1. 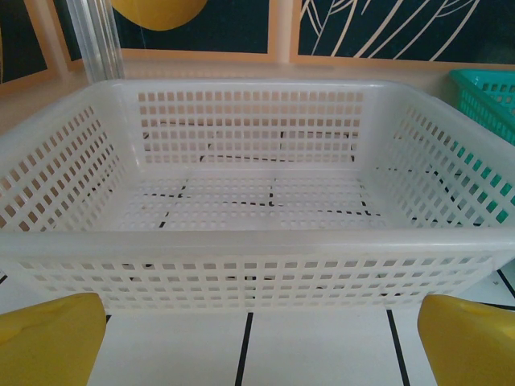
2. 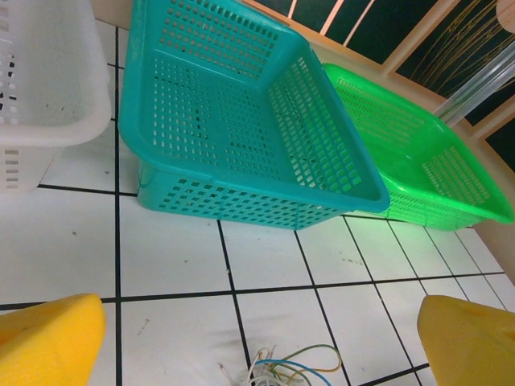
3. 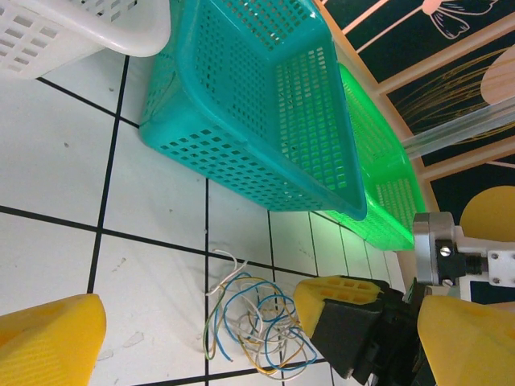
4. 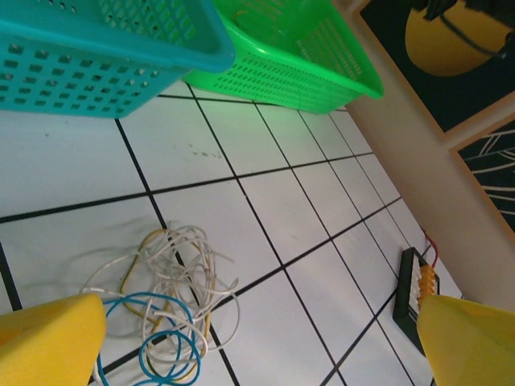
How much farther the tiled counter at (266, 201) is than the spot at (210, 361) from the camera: 12 cm.
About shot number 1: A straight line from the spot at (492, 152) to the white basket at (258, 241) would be 19 cm long.
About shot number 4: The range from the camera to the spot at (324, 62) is 56 cm.
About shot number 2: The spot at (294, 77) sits 48 cm from the camera.
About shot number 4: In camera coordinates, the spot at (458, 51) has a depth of 57 cm.
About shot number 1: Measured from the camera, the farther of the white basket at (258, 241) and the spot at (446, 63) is the spot at (446, 63).
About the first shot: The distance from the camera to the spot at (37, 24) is 36 cm.
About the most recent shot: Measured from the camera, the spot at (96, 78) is 20 cm away.
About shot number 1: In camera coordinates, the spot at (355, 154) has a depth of 37 cm.
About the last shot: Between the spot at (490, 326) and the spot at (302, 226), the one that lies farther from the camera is the spot at (302, 226).
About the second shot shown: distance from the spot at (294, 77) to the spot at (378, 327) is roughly 36 cm
